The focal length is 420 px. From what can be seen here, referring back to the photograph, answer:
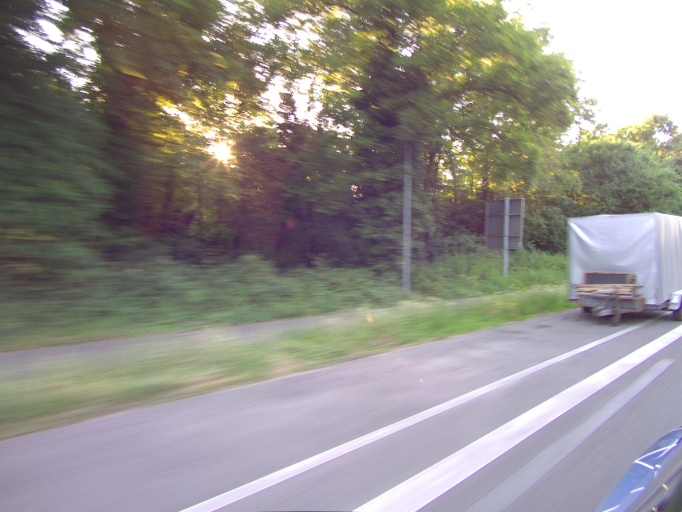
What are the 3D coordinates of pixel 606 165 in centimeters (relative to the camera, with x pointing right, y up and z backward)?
(2056, 675, -3453)

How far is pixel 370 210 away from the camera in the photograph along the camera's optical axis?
1563 cm

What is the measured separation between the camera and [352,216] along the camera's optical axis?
1570cm

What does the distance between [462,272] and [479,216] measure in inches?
624

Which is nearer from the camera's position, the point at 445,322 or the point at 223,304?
the point at 445,322

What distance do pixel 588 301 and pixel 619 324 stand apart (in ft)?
2.73

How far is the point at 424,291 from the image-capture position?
53.9ft

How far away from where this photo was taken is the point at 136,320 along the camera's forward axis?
28.1 ft

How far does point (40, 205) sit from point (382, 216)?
10.5 m

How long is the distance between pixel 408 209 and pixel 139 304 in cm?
954

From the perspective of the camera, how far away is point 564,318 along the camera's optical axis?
10.4m

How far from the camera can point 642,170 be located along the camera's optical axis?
34.3 metres

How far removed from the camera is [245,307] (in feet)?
32.7

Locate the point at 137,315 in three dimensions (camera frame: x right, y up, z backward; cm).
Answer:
(-404, -113, -811)

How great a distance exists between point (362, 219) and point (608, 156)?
28.0m

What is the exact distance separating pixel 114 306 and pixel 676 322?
12165 mm

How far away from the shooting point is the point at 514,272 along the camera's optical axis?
763 inches

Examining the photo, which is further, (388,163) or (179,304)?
(388,163)

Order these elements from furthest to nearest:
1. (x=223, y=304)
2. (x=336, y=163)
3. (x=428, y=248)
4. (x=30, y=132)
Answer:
(x=428, y=248)
(x=336, y=163)
(x=223, y=304)
(x=30, y=132)

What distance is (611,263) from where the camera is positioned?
34.0 ft

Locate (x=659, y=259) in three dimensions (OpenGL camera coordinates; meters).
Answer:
(6.87, -0.06, -9.74)

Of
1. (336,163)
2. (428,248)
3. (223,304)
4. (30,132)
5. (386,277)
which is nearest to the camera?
(30,132)

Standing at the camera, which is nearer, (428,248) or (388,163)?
(388,163)
